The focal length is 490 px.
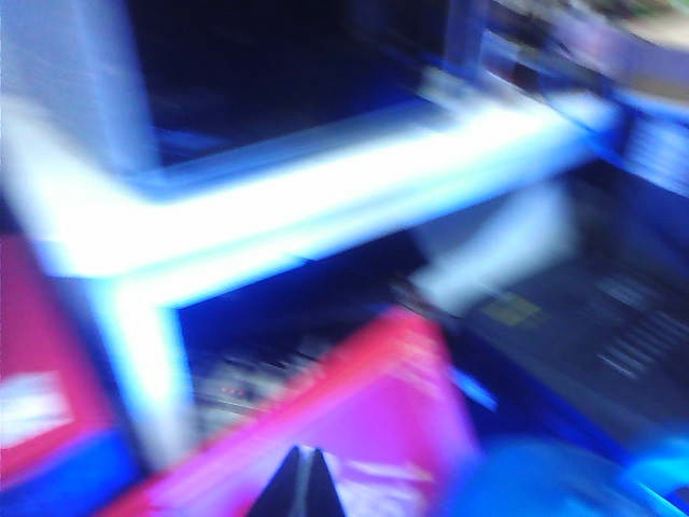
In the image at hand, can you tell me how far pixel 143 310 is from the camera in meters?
0.422

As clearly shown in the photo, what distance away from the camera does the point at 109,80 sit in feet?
1.038

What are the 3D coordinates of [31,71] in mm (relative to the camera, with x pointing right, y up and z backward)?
(-299, 174, -453)

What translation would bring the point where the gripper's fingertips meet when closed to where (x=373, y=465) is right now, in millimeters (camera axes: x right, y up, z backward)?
(30, -188, -442)

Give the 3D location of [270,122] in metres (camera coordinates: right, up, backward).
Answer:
(-0.068, 0.113, -0.401)

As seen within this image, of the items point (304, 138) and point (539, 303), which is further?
point (539, 303)

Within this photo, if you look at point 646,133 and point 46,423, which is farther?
point 646,133

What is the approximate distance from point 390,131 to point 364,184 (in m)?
0.103

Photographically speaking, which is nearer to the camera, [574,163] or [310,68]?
[310,68]

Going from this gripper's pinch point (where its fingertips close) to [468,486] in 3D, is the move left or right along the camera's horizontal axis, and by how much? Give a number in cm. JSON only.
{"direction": "right", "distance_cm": 9.9}

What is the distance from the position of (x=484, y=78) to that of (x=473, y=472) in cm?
47.3

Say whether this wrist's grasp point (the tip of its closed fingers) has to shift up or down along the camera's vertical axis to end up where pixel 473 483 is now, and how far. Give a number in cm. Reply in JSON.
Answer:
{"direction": "down", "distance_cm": 13.8}

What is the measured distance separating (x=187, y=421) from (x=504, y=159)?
0.495 metres

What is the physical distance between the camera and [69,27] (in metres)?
0.334

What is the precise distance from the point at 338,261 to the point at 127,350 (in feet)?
1.614

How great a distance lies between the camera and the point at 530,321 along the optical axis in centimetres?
64.0

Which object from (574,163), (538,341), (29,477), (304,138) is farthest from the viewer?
(574,163)

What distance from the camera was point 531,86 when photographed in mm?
698

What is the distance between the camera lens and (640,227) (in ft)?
2.414

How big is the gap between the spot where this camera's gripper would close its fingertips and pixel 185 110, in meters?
0.307

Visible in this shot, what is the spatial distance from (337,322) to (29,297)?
0.414m

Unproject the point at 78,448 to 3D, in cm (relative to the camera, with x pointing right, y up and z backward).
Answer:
(-21.8, -15.0, -38.8)

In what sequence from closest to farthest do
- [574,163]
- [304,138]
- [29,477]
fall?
[29,477], [304,138], [574,163]

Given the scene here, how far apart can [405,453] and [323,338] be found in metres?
0.293

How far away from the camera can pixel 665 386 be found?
55.5 centimetres

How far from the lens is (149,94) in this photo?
0.324 meters

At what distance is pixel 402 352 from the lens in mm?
541
